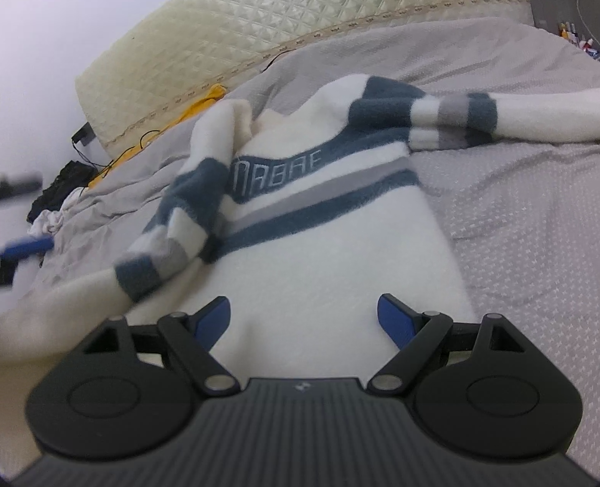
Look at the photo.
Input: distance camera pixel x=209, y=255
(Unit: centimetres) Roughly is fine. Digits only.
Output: 26
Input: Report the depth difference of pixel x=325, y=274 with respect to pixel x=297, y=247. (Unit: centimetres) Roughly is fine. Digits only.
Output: -3
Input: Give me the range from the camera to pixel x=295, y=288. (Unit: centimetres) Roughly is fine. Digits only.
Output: 19
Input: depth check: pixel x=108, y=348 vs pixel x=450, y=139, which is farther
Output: pixel x=450, y=139
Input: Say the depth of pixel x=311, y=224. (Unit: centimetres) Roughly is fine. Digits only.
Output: 23
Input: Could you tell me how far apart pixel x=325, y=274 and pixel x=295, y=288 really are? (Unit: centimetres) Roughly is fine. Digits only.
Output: 2
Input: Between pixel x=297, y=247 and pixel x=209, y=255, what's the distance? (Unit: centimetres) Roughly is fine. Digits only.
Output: 9
